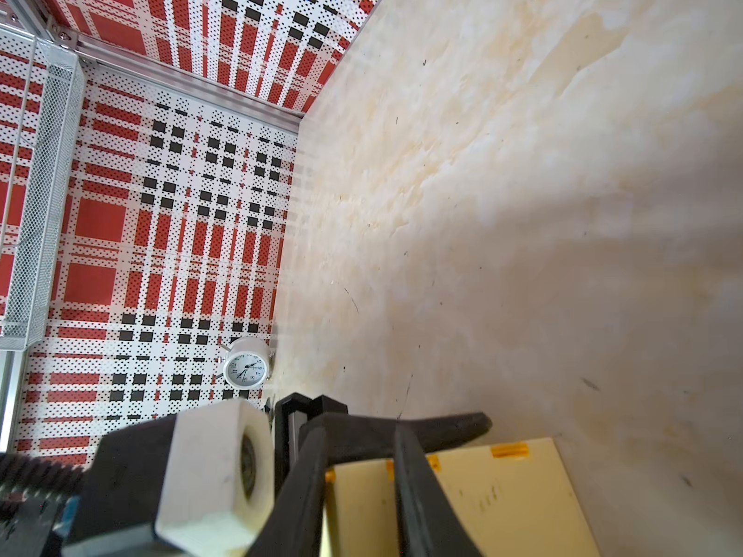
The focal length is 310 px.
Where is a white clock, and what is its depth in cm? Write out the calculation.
Position in the image: (247, 360)
Edges: (246, 389), (247, 337)
Size in the image = √((247 − 246)² + (389 − 337)²) = 52 px
Actual size ≈ 9.7 cm
Distance from the camera = focal length × actual size ÷ size in the image = 310 × 9.7 ÷ 52 = 57.8 cm
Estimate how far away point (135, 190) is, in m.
0.62
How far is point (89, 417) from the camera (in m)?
0.59
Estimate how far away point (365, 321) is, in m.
0.29
